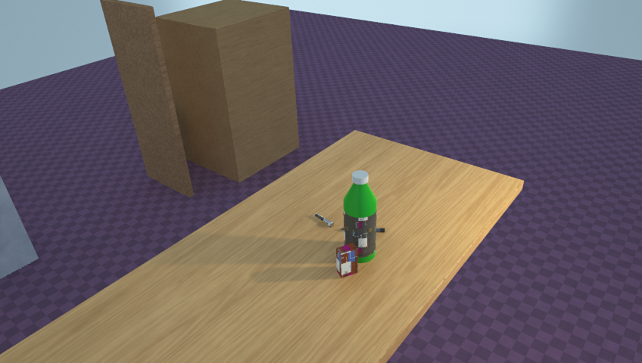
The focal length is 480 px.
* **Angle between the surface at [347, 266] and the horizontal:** 90 deg
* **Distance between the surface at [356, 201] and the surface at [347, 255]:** 10 cm
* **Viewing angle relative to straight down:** 58 deg
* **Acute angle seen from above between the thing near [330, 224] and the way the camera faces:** 41 deg
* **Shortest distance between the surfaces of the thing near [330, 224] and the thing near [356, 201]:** 7 cm
